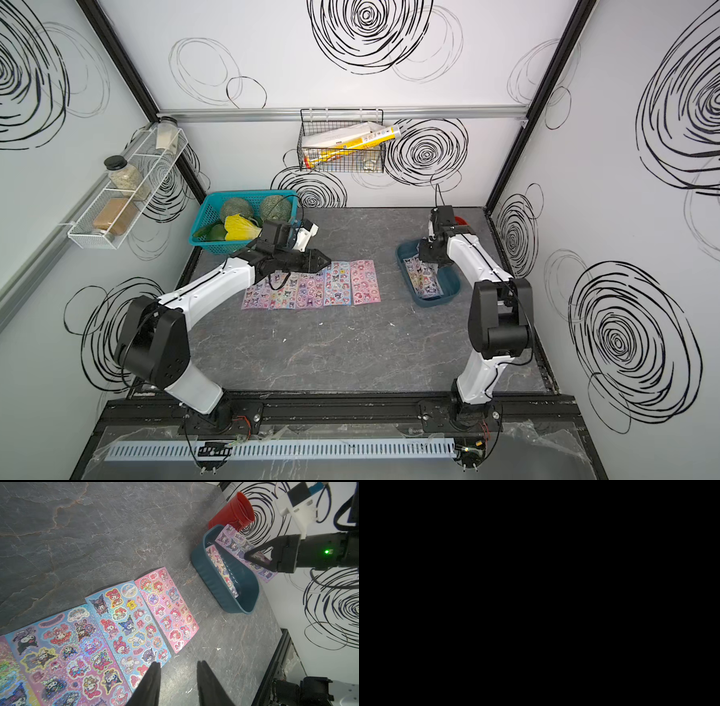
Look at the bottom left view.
> After going 80 centimetres forward, am I still short of the red cup at (x=234, y=511)?
no
> Left or right: where is the lilac sticker sheet at (x=233, y=540) relative to the jaws?
right
> Does the red cup at (x=234, y=511) lie left or right of the jaws?
right
> Question for the scene: gripper goes 50 centimetres ahead in its facing direction — is the lilac sticker sheet at (x=233, y=540) still beyond it?
no
